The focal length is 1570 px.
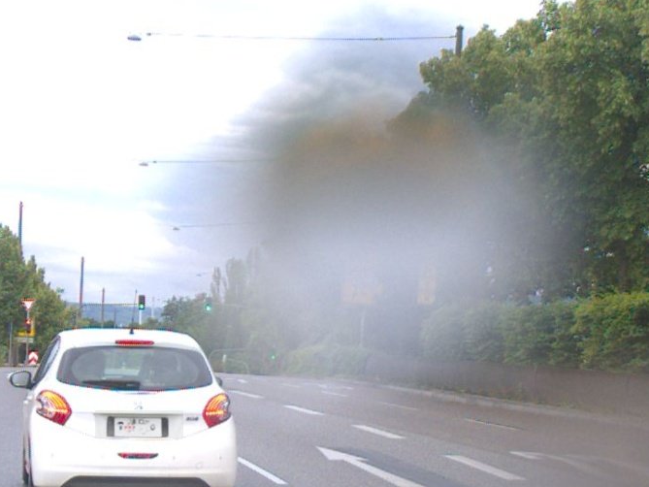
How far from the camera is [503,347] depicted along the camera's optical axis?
1692 inches

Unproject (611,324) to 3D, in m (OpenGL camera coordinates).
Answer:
(6.30, -1.71, -34.98)

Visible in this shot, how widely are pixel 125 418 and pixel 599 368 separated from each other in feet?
83.6

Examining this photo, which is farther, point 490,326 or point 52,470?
point 490,326

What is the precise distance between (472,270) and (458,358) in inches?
410

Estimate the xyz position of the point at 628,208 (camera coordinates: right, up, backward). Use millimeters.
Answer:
(7499, 813, -39542)

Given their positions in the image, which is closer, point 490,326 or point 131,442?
point 131,442

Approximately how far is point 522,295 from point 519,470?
1169 inches

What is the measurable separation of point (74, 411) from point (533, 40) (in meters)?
32.0

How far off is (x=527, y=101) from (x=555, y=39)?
922 centimetres

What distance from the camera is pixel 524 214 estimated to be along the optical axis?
40883mm

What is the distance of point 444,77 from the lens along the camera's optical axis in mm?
50422

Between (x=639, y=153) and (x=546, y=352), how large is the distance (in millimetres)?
5168

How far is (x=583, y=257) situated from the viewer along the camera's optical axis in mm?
44000

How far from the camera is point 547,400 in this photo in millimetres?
36759

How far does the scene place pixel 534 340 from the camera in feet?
130

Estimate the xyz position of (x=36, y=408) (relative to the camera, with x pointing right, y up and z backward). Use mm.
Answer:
(-2421, -1326, -12979)

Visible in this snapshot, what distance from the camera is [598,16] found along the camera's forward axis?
128 ft

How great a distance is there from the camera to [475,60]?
50250 mm

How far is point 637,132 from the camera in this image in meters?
40.4
